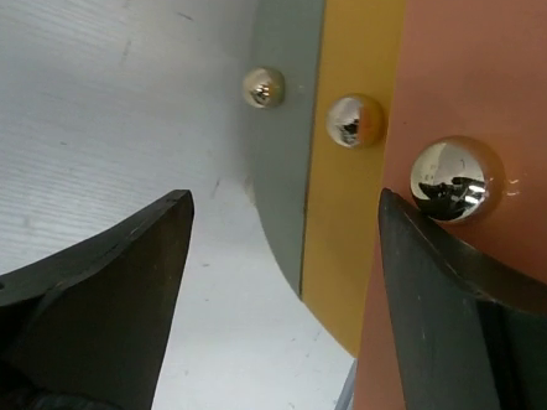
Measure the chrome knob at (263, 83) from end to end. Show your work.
Actual span ≈ 2.0 cm
Endpoints: (263, 68), (263, 108)
Span in the image = 108 - 68 = 40 px
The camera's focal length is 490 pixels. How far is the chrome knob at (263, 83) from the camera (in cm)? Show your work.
Distance from the camera = focal length · actual span / span in the image = 490 · 2.0 / 40 = 24.5 cm
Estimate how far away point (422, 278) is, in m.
0.098
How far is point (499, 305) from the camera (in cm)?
6.3
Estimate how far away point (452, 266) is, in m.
0.088
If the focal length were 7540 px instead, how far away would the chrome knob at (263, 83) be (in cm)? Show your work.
Distance from the camera = focal length · actual span / span in the image = 7540 · 2.0 / 40 = 377.0 cm
